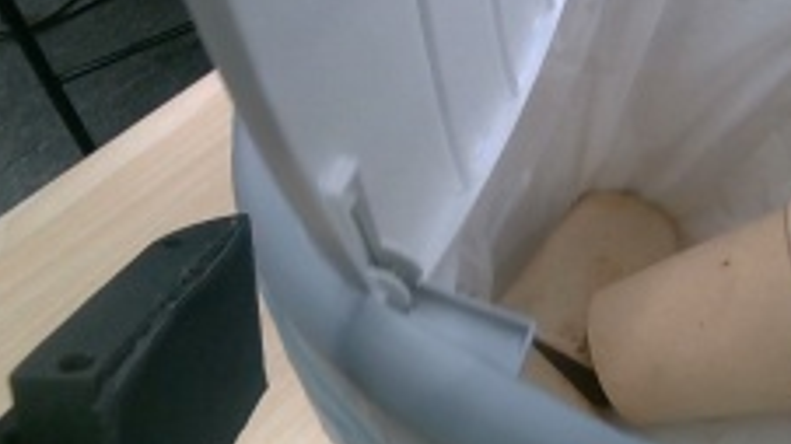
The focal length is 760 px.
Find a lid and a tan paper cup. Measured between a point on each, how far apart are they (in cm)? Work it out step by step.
Lid: pixel (334, 36), depth ~ 11.9 cm
Tan paper cup: pixel (705, 323), depth ~ 25.6 cm
Gap across the image ~ 12.0 cm
Depth gap = 25.6 - 11.9 = 13.7 cm
Straight-line distance = sqrt(gap across the image**2 + depth gap**2) = sqrt(12.0**2 + 13.7**2) = 18.2 cm
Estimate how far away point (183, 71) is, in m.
1.29
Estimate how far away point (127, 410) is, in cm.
6.5
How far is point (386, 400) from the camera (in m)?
0.13
